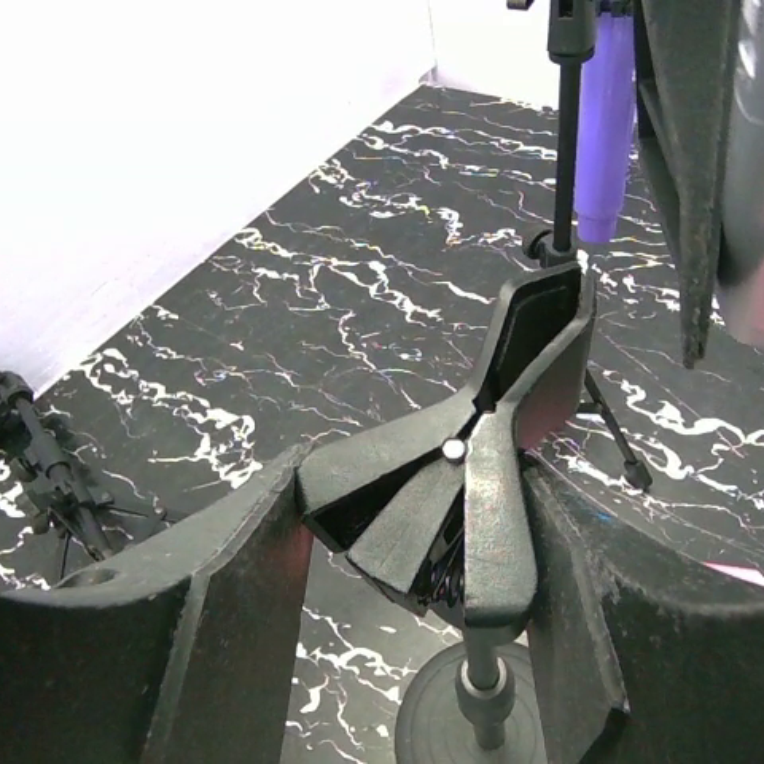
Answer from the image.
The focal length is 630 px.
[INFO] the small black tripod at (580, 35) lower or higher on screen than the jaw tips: higher
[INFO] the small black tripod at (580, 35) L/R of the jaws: right
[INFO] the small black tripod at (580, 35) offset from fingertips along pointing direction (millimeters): 212
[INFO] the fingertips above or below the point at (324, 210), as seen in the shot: below
